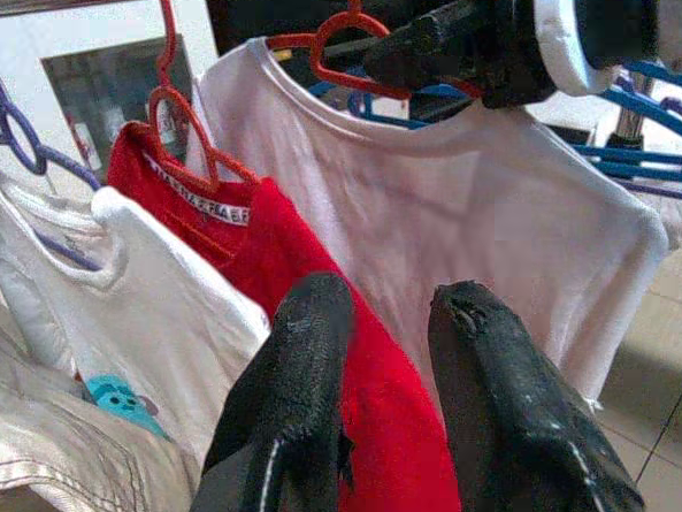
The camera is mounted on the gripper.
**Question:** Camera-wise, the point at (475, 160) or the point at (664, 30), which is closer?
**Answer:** the point at (664, 30)

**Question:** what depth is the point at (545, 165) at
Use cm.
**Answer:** 24.2 cm

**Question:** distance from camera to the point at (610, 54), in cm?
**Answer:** 17.5 cm

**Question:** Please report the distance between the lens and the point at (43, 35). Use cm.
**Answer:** 74.2 cm

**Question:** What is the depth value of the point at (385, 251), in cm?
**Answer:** 34.2 cm

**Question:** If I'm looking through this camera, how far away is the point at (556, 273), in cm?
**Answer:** 25.8 cm

